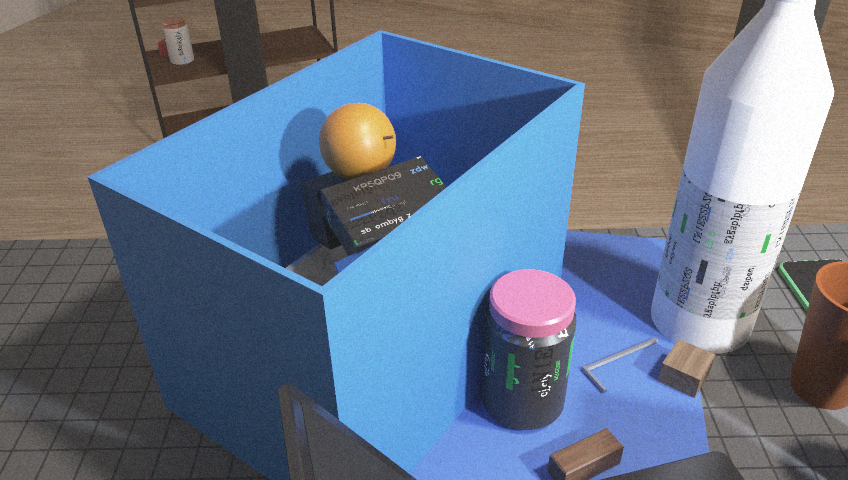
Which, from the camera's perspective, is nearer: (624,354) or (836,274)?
(836,274)

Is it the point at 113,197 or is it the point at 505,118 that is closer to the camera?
the point at 113,197

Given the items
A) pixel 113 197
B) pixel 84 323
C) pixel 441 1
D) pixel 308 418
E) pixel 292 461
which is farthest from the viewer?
pixel 441 1

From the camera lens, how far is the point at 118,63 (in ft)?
9.683

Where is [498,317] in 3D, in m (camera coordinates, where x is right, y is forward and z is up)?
(0.053, 0.521, -0.055)

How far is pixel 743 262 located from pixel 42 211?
204.2 cm

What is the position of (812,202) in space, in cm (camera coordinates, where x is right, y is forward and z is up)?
(110.0, 209.0, 10.6)

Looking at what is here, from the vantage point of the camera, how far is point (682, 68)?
9.285ft

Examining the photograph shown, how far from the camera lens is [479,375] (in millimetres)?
596

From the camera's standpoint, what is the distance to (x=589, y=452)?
1.746 ft

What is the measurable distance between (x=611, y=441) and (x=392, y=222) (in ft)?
0.742

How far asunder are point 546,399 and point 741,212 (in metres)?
0.202

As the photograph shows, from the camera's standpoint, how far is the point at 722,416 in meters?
0.586

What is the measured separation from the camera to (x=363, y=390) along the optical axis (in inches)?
17.46

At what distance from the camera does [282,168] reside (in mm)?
610

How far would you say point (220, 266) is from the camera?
423 millimetres

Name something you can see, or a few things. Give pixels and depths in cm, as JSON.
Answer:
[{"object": "jar", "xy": [527, 348], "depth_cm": 51.7}, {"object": "block", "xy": [586, 457], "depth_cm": 52.9}]

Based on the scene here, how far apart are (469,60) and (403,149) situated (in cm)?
13.1
